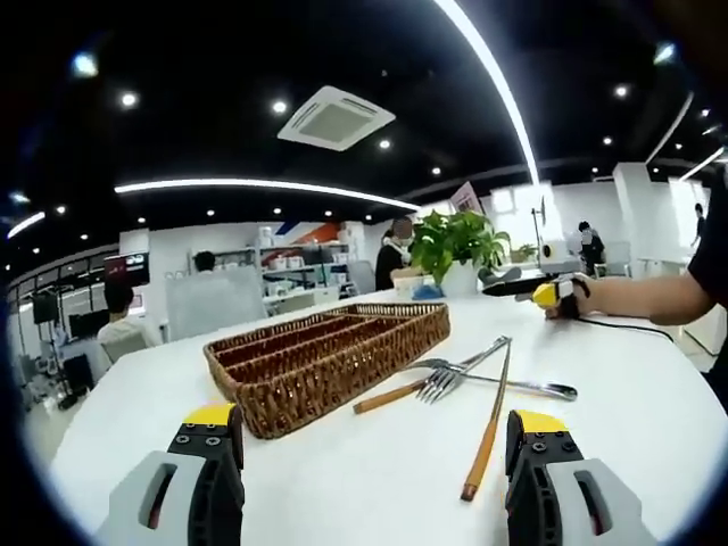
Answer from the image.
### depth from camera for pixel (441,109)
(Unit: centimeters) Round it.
About 208 centimeters.

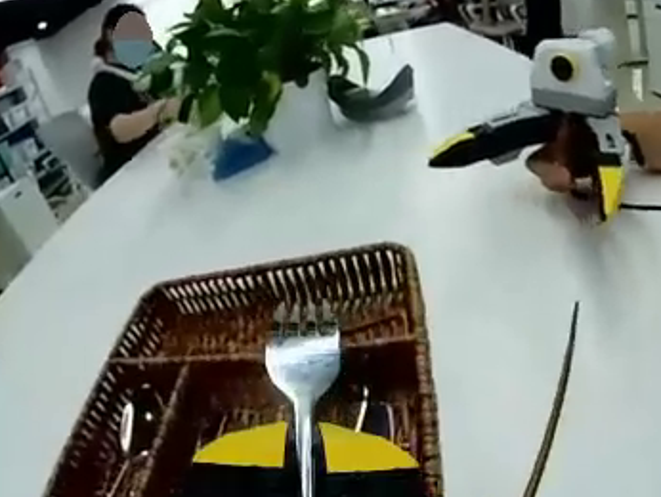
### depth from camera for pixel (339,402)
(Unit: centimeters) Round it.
About 26 centimeters.

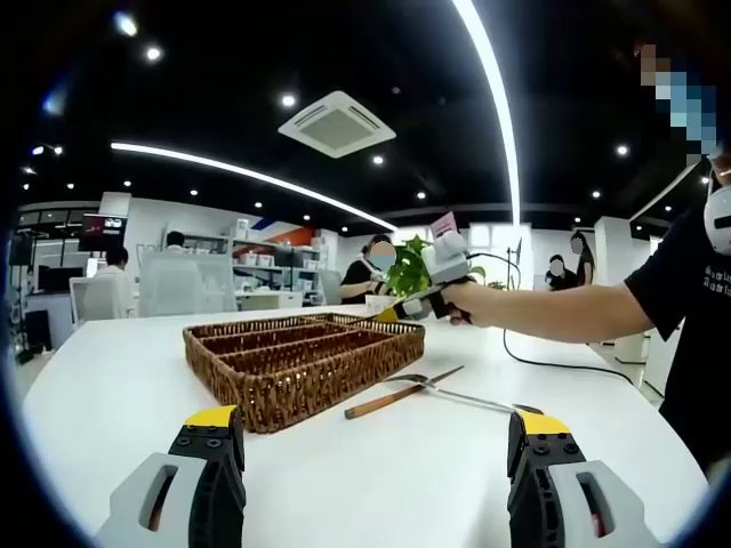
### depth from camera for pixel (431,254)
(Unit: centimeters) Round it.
About 36 centimeters.

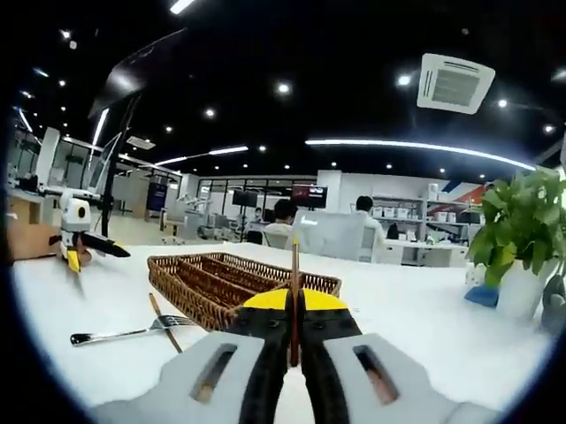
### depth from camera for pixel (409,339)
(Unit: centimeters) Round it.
About 17 centimeters.

